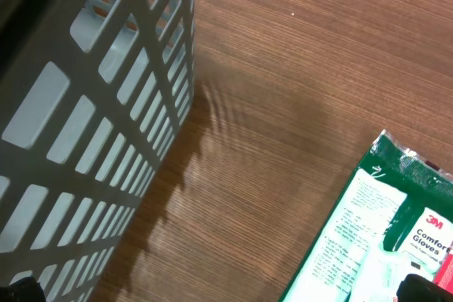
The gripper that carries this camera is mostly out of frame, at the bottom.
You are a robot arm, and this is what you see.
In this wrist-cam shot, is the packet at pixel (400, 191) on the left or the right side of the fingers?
Right, as far as I can tell.
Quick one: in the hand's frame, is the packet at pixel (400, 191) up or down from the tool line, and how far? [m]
The gripper should go 0.08 m down.
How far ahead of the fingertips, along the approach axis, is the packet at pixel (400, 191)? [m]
That'd be 0.21 m.
